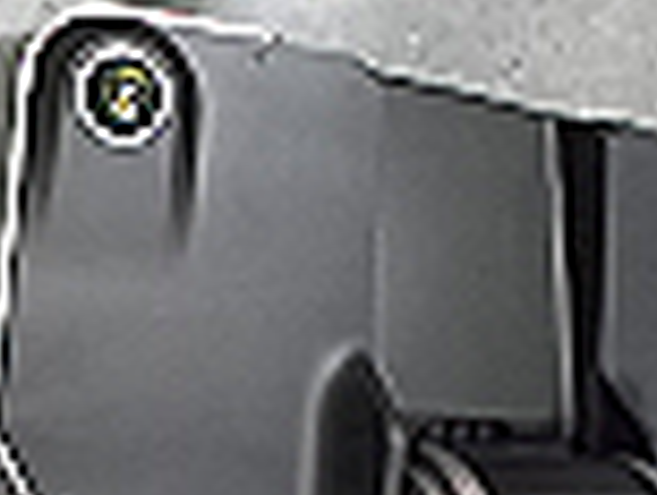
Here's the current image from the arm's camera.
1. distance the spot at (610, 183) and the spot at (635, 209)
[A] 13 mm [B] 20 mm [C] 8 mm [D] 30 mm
D
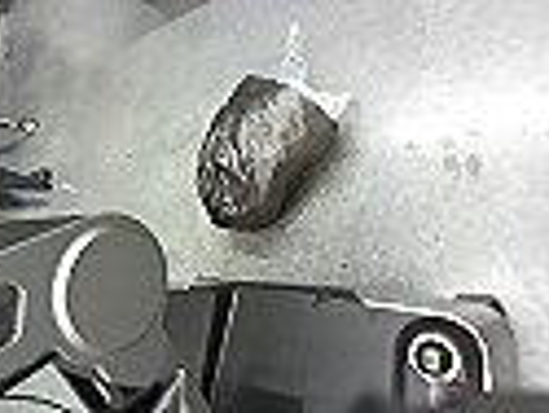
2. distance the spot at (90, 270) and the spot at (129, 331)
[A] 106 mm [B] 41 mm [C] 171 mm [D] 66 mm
D
